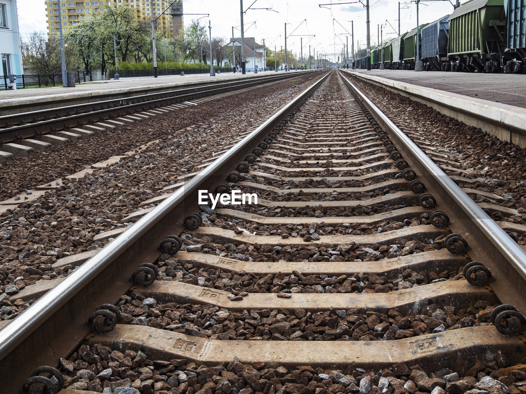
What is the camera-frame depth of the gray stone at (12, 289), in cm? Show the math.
Opposite edges: (5, 290), (19, 290)
Physical size across the view ≈ 7.8 cm
Size in the image = 19 − 5 = 14 px
Focal length ≈ 510 px
Depth = focal length × physical size ÷ size in the image = 510 × 7.8 ÷ 14 = 284.1 cm
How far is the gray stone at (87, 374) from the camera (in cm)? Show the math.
Opposite edges: (76, 372), (95, 376)
Physical size across the view ≈ 7.4 cm
Size in the image = √((95 − 76)² + (376 − 372)²) = 19 px
Depth = focal length × physical size ÷ size in the image = 510 × 7.4 ÷ 19 = 198.6 cm
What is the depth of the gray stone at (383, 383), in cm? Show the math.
Opposite edges: (386, 377), (382, 392)
Physical size across the view ≈ 5.6 cm
Size in the image = √((386 − 382)² + (392 − 377)²) = 16 px
Depth = focal length × physical size ÷ size in the image = 510 × 5.6 ÷ 16 = 178.5 cm
